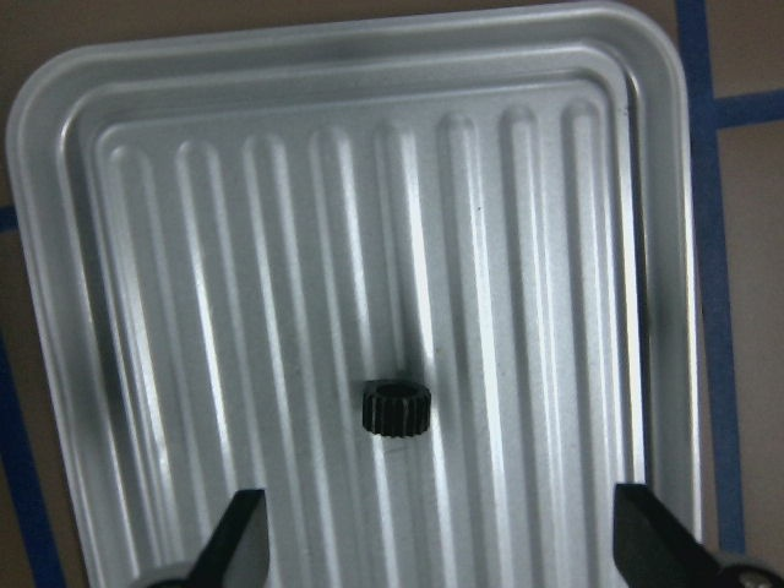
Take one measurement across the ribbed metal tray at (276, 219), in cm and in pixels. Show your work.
Physical size ≈ 20.2 cm
Edges: (42, 341), (693, 286)
Size in pixels = √((693 - 42)² + (341 - 286)²) = 653 px
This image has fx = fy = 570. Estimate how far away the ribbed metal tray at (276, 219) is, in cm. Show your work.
Depth = focal length · physical size / size in pixels = 570 · 20.2 / 653 = 17.6 cm
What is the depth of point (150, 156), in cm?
17.4
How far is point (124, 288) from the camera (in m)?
0.179
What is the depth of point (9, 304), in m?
0.178
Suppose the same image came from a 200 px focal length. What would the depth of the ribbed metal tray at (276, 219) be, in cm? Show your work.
Depth = focal length · physical size / size in pixels = 200 · 20.2 / 653 = 6.2 cm
